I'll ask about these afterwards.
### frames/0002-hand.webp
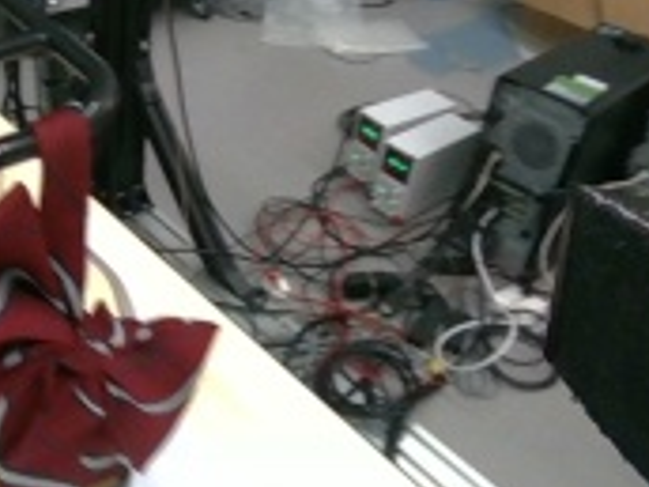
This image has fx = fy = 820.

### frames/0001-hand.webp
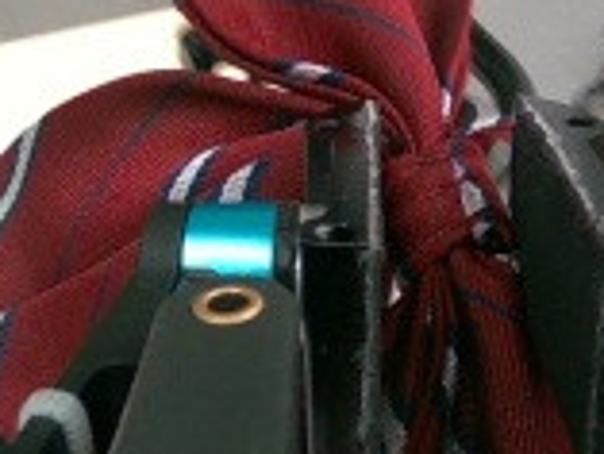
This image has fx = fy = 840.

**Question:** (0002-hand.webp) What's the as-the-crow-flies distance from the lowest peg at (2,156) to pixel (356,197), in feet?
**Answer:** Approximately 5.1 feet

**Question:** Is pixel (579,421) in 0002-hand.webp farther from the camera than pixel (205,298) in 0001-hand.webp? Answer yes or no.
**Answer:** Yes

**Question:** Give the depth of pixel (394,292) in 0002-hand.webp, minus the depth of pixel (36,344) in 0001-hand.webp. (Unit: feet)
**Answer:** 4.5 feet

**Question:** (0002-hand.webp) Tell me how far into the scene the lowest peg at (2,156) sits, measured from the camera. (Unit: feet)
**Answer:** Approximately 0.6 feet

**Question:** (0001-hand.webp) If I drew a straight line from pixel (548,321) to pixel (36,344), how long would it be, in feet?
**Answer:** Approximately 0.2 feet

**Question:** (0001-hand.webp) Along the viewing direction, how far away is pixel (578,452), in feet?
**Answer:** Approximately 0.3 feet

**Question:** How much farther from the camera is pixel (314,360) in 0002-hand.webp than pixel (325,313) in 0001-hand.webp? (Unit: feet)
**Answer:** 4.1 feet

